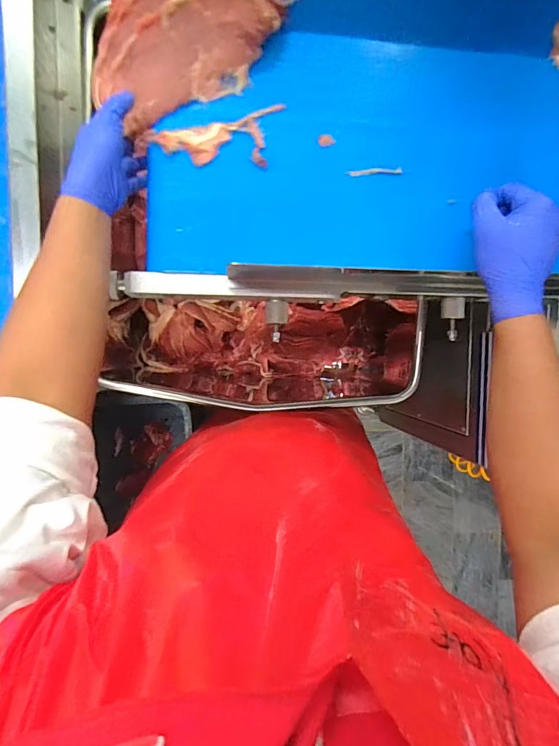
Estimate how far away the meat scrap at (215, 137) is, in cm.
48.5
